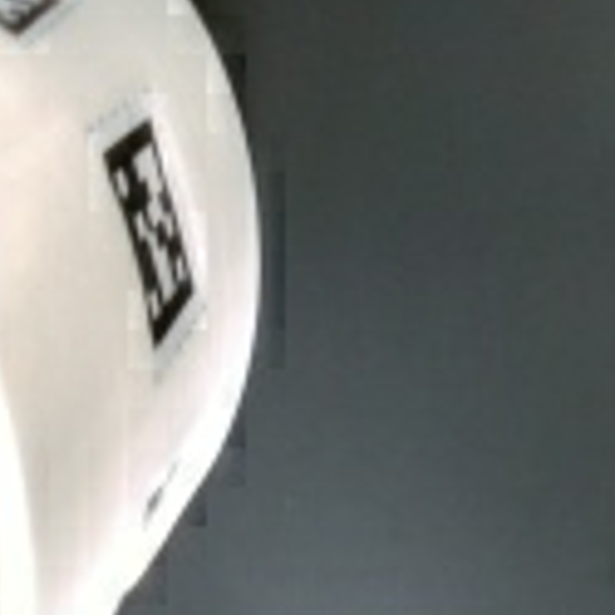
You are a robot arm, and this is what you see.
Input: What's the camera depth reading for point x=558, y=504 (cm)? Answer in JSON.
Output: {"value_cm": 19.7}
Input: Where along the depth axis is point x=307, y=361, counting from the camera (cm)? Answer in JSON.
Output: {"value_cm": 19.7}
Input: What's the z-distance of point x=455, y=7 from the camera (cm)? Answer in JSON.
Output: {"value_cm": 18.3}
Input: Tell me if point x=445, y=430 is nearer to the camera than 9 cm. Answer in JSON.
Output: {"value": false}
Input: Tell me how far into the scene point x=499, y=420 sits, measured from the camera. (Unit: cm) Answer in JSON.
Output: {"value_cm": 19.5}
Input: Depth to point x=243, y=351, please. (Unit: cm) Answer in JSON.
Output: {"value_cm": 18.6}
